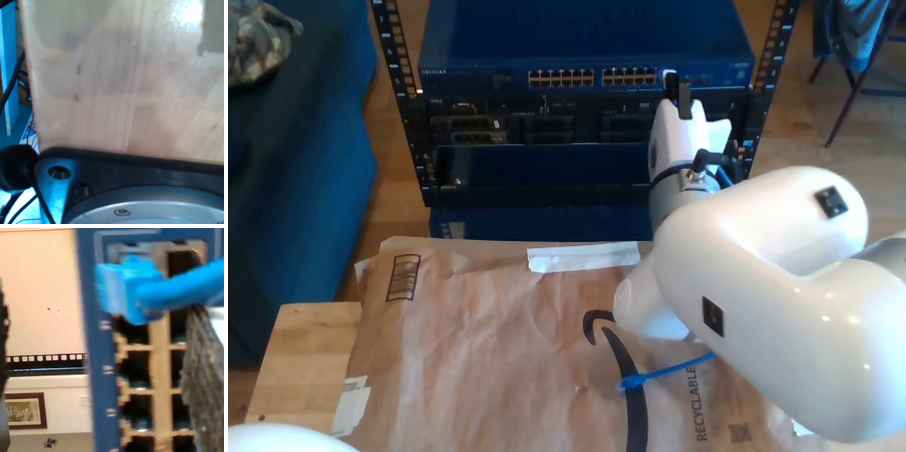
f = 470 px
| less depth (the surface at (210,262) vs the surface at (63,346)) | surface at (210,262) |
| depth reading for the surface at (160,262) (m) | 0.12 |
| depth reading for the surface at (147,255) (m) | 0.12 |
| the surface at (93,266) to the surface at (160,262) straight line (m) | 0.02 |
| estimated depth of the surface at (93,266) (m) | 0.12 |
